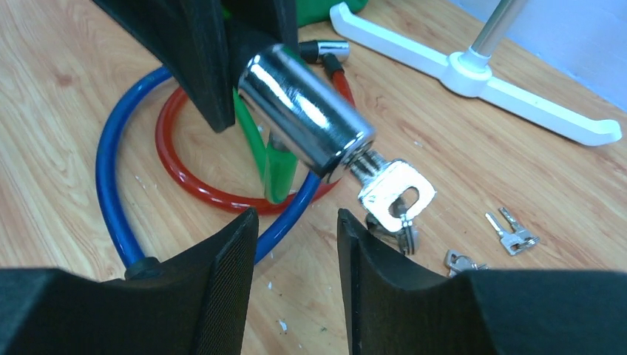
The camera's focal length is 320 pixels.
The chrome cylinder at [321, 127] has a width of 0.020 metres.
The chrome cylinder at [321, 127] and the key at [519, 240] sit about 0.270 metres from each other.
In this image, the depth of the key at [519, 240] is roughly 0.273 metres.
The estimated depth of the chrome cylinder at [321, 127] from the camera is 0.083 metres.
